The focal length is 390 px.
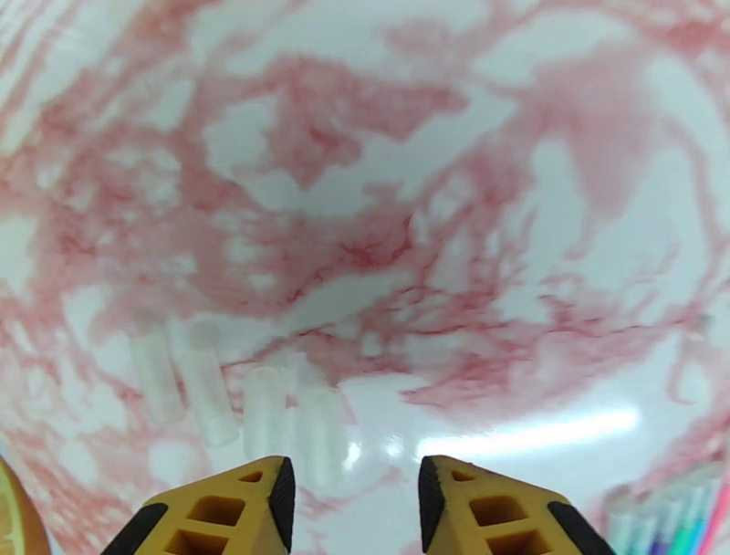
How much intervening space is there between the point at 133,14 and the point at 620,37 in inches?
8.05

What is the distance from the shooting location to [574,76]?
100 millimetres

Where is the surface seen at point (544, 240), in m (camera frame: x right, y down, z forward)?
(0.059, -0.013, 0.112)

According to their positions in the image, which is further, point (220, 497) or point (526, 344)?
point (526, 344)

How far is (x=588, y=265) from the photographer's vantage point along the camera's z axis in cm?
11.0

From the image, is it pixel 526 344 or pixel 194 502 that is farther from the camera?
pixel 526 344

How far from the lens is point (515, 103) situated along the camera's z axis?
0.346 ft

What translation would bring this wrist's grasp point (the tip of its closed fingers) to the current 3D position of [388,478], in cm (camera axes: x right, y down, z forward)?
(0.9, 2.6, 4.4)

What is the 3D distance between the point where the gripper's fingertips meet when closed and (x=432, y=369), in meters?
0.04

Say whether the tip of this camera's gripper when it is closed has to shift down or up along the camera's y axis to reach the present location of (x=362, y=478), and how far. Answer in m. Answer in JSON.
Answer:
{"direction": "down", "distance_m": 0.027}

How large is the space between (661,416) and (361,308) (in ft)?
0.44

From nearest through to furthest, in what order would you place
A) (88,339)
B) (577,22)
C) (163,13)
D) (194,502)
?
(194,502)
(577,22)
(163,13)
(88,339)

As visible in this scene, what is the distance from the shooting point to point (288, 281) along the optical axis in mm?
126

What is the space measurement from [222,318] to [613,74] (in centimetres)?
16.7

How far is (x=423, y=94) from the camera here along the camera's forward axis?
0.11 m

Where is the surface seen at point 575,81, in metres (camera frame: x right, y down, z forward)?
(0.073, -0.067, 0.100)

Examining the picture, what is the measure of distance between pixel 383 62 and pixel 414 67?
10 mm

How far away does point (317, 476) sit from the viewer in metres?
0.14

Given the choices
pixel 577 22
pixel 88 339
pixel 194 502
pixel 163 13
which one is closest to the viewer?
pixel 194 502

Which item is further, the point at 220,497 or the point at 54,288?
the point at 54,288

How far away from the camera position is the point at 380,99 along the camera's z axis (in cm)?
11.2

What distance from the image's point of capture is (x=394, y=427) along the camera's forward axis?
130 mm

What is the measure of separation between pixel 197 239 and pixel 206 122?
4.2 centimetres

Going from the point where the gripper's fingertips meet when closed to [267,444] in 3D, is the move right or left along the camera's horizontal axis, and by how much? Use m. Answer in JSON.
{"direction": "left", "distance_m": 0.037}

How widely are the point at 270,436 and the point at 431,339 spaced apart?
0.236 ft

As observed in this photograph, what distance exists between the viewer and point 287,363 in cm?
13.1

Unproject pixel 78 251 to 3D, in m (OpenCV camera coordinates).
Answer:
(-0.127, -0.014, 0.141)
